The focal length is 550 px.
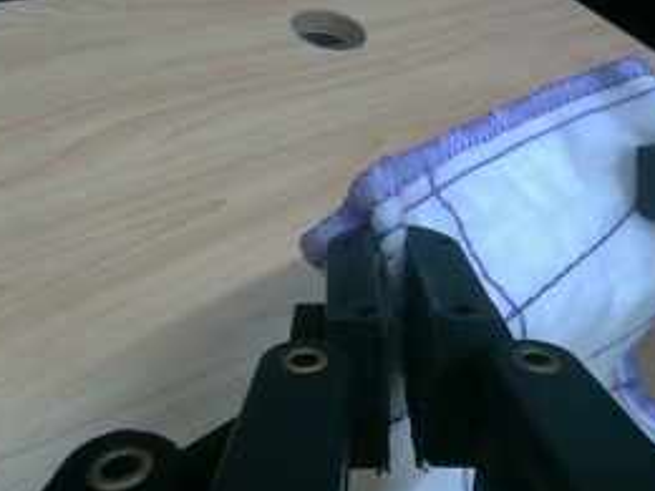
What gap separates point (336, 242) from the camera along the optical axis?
101 millimetres

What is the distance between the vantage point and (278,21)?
35.2cm

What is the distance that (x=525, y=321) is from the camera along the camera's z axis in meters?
0.115

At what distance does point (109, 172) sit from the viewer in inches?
9.55

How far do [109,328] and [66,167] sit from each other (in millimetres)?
86

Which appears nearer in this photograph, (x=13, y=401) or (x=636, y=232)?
(x=636, y=232)

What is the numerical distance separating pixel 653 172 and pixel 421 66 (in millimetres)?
227

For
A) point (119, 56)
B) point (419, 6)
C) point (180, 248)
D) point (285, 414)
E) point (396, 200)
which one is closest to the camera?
point (285, 414)

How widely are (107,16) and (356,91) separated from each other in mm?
151

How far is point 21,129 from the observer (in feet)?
0.818

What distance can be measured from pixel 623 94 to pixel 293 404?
138 millimetres

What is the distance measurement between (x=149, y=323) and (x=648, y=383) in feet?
0.661

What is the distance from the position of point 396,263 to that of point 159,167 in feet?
0.585

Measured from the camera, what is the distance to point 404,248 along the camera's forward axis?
10.2 cm

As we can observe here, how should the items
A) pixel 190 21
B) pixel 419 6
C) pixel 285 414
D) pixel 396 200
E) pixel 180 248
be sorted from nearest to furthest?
pixel 285 414
pixel 396 200
pixel 180 248
pixel 190 21
pixel 419 6

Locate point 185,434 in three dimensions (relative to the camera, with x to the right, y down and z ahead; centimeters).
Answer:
(-4.6, 6.1, 17.6)

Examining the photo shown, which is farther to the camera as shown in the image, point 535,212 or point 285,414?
point 535,212

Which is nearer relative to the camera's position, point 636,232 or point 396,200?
point 396,200

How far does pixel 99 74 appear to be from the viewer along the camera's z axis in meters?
0.284

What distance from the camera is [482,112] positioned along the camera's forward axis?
1.074 feet

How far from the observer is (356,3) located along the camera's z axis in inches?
15.24

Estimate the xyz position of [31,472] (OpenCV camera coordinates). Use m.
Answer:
(-0.088, 0.068, 0.161)

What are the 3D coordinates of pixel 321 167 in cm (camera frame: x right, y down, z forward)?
(-0.3, -3.8, 27.0)
